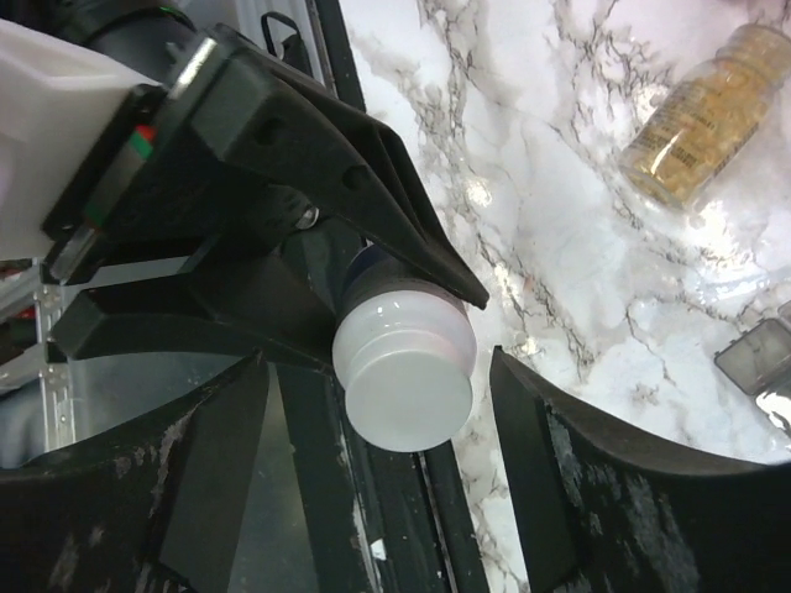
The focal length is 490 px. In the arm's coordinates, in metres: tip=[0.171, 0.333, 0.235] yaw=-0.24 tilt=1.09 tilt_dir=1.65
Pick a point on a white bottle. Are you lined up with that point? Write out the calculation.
White bottle: pixel (404, 346)
Spot straight below the gripper: (379, 363)
Gap right in the picture ≈ 0.012 m
Gap up in the picture ≈ 0.005 m
Picture right, in the arm's axes = (cos(yaw), sin(yaw)) = (cos(-0.24), sin(-0.24)) = (0.971, -0.238)
Picture up, in the arm's axes = (-sin(yaw), cos(yaw)) = (0.238, 0.971)
Move = gap right * picture right + gap up * picture up = 0.012 * (0.971, -0.238) + 0.005 * (0.238, 0.971) = (0.013, 0.002) m
Goal = tip + move = (0.171, 0.333) + (0.013, 0.002) = (0.184, 0.335) m
Length of the move = sqrt(0.013^2 + 0.002^2) = 0.013 m
Lined up (within 0.02 m)? 0.013 < 0.02, so yes
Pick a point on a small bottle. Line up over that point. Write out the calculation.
Small bottle: pixel (714, 110)
Spot straight below the gripper: (379, 363)
Gap right in the picture ≈ 0.107 m
Gap up in the picture ≈ 0.132 m
Picture right, in the arm's axes = (cos(yaw), sin(yaw)) = (cos(-0.24), sin(-0.24)) = (0.971, -0.238)
Picture up, in the arm's axes = (-sin(yaw), cos(yaw)) = (0.238, 0.971)
Move = gap right * picture right + gap up * picture up = 0.107 * (0.971, -0.238) + 0.132 * (0.238, 0.971) = (0.135, 0.103) m
Goal = tip + move = (0.171, 0.333) + (0.135, 0.103) = (0.306, 0.436) m
Length of the move = sqrt(0.135^2 + 0.103^2) = 0.170 m
Lined up already (within 0.02 m)? 0.170 >= 0.02, so no
